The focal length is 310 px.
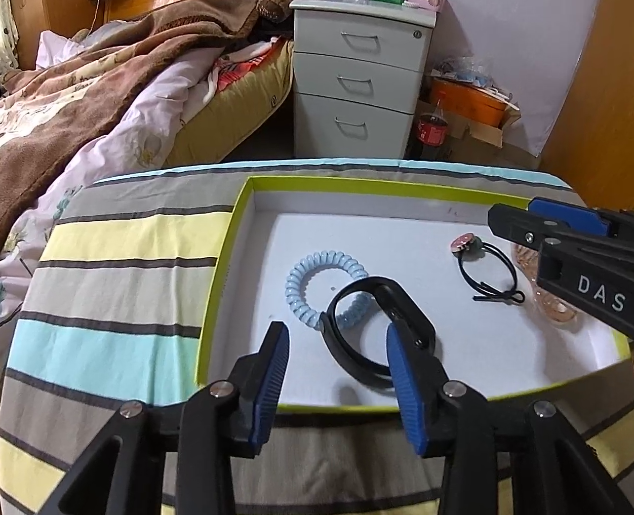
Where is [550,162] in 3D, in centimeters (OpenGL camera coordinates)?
(97.4, 39.7, -99.4)

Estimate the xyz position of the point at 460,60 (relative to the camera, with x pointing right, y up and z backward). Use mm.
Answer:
(544, 763, -931)

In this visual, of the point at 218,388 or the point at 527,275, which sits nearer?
the point at 218,388

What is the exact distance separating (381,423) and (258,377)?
0.099 m

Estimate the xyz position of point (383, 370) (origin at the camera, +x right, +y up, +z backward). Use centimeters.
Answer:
(3.2, -5.6, -14.5)

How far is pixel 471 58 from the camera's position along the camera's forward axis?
92.3 centimetres

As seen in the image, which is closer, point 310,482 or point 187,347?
point 310,482

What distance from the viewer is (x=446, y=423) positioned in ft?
0.203

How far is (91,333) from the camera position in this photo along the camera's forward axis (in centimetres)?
16.9

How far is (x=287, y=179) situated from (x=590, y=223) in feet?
0.657

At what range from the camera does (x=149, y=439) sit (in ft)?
0.199

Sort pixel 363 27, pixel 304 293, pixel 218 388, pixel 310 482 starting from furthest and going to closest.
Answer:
pixel 363 27 → pixel 304 293 → pixel 310 482 → pixel 218 388

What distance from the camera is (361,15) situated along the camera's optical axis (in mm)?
635

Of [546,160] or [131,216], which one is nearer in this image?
[131,216]

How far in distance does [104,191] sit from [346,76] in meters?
0.769

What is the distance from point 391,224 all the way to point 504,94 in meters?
1.191

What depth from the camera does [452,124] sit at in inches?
37.83

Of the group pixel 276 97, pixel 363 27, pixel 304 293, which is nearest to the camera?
pixel 304 293

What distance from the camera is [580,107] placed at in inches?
28.68

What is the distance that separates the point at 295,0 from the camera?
65.3 cm

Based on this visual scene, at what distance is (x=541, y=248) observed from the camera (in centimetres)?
9.1

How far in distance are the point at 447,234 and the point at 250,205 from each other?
152mm

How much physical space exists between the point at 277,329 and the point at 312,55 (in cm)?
89.9
